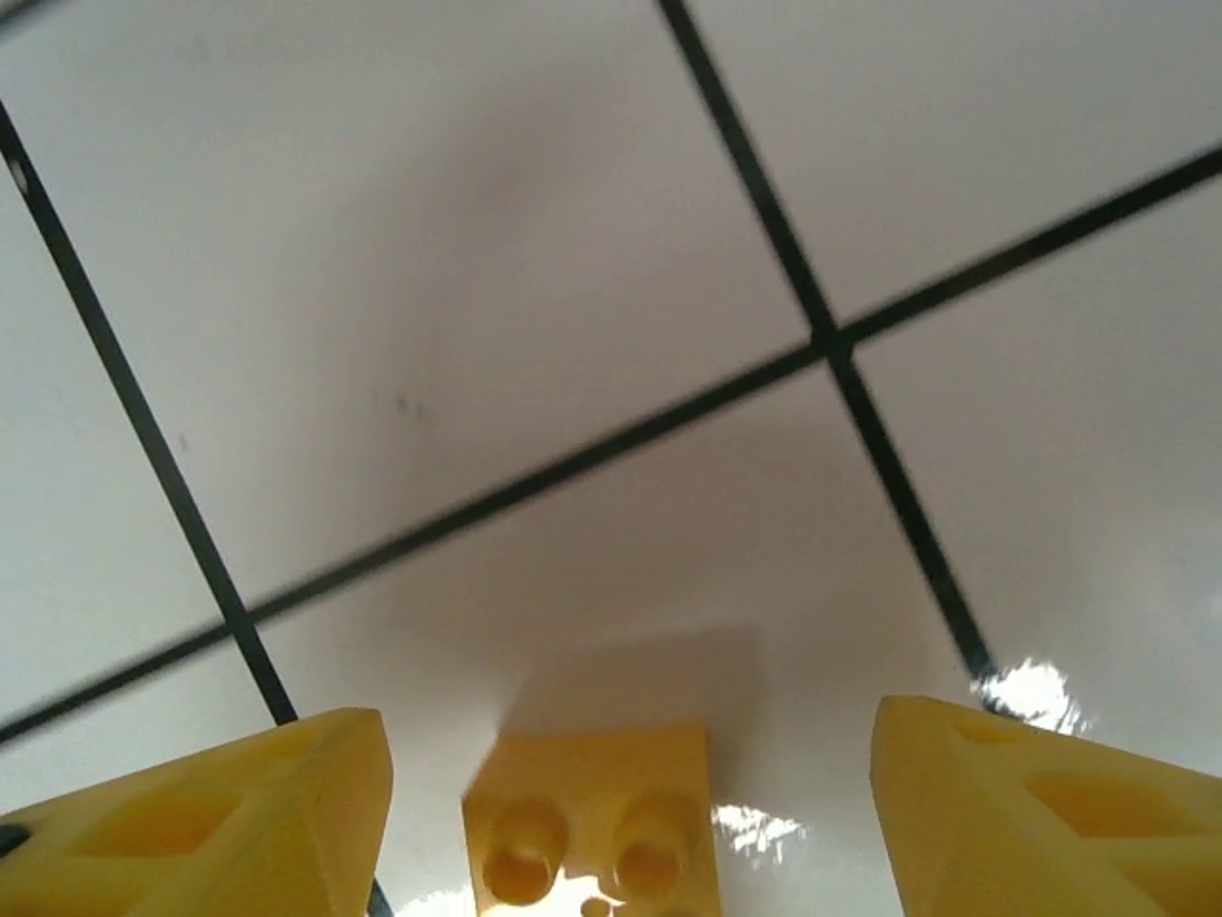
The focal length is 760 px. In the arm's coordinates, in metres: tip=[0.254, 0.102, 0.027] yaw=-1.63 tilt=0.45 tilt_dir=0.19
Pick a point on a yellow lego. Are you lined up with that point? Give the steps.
Yellow lego: pixel (587, 826)
Where the gripper would land: (641, 694)
Offset right in the picture ≈ -0.005 m
Offset up in the picture ≈ -0.011 m
Picture right, in the arm's axes = (cos(yaw), sin(yaw)) = (cos(-1.63), sin(-1.63)) = (-0.059, -0.998)
Picture up, in the arm's axes = (-sin(yaw), cos(yaw)) = (0.998, -0.059)
Move = offset right × picture right + offset up × picture up = -0.005 × (-0.059, -0.998) + (-0.011) × (0.998, -0.059) = (-0.011, 0.006) m
New position = tip + move = (0.254, 0.102) + (-0.011, 0.006) = (0.243, 0.108) m
Distance to move = √((-0.011)² + 0.006²) = 0.013 m
Lined up (within 0.02 m)? 0.013 < 0.02, so yes
